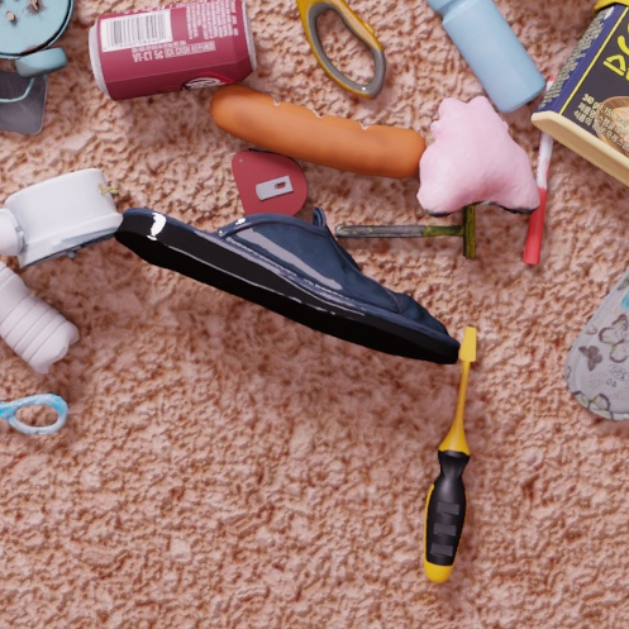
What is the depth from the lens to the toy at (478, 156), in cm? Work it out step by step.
Edges: (417, 197), (539, 197)
Real size across the line of sight: about 8.9 cm
Apparent size = 539 - 417 = 122 px
Focal length: about 1160 px
Distance = focal length * real size / apparent size = 1160 * 8.9 / 122 = 84.6 cm
